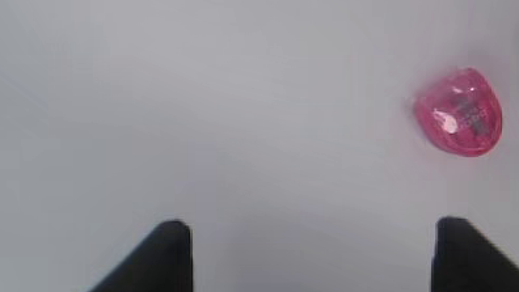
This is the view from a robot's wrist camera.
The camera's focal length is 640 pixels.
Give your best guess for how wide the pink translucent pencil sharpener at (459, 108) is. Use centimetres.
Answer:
3.9 centimetres
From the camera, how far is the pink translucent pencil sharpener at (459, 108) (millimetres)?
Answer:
317 millimetres
